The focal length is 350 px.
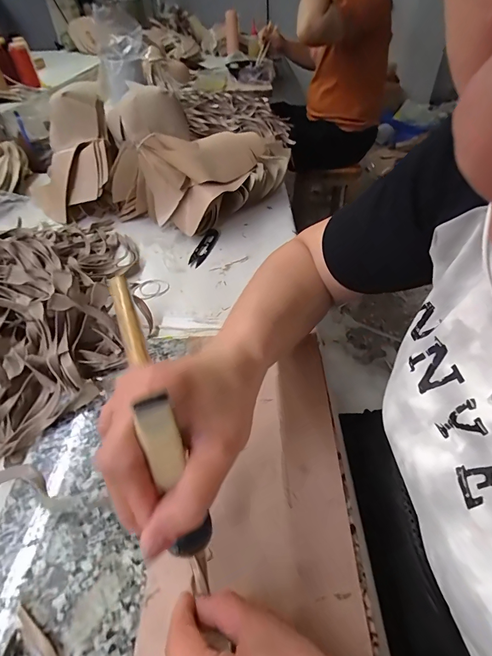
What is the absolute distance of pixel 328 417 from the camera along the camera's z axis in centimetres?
32.4

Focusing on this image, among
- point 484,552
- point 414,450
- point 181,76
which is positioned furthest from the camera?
point 181,76

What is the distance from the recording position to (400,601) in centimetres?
28.6

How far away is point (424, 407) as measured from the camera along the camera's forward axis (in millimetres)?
220

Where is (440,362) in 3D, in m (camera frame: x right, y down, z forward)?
(0.123, 0.022, 0.220)

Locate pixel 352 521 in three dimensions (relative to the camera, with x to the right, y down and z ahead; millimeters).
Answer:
(82, 149, 268)

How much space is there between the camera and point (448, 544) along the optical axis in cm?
18.0

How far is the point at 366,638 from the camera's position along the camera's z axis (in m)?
0.22

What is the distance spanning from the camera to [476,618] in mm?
163

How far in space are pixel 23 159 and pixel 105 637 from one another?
857 mm

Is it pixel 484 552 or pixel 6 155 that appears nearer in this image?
pixel 484 552

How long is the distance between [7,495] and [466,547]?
334 millimetres

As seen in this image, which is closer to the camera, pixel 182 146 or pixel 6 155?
pixel 182 146

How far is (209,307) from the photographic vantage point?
48.4cm

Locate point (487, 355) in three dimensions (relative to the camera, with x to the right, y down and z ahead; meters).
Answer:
(0.136, 0.015, 0.196)

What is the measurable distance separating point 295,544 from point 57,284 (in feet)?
1.08

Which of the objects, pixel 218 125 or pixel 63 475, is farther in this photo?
pixel 218 125

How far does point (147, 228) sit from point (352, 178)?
3.970ft

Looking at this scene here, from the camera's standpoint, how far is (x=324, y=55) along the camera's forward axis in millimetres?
1250

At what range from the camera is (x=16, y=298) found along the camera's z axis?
40.2cm

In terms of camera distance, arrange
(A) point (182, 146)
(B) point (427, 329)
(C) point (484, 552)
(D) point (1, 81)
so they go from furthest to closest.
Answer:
(D) point (1, 81) > (A) point (182, 146) > (B) point (427, 329) > (C) point (484, 552)

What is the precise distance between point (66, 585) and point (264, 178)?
2.035 ft
